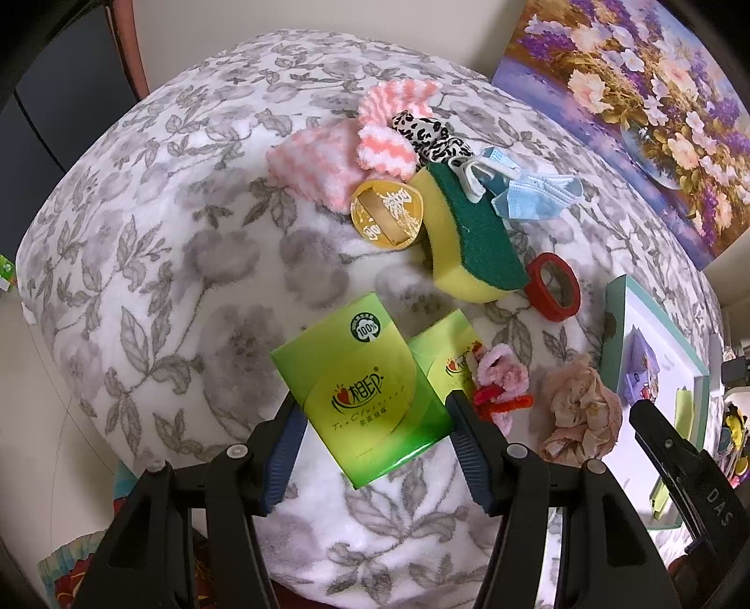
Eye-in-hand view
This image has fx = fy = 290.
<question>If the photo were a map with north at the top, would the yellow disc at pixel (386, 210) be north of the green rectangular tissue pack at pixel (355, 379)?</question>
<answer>Yes.</answer>
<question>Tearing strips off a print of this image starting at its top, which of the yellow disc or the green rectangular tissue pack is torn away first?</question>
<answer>The yellow disc.</answer>
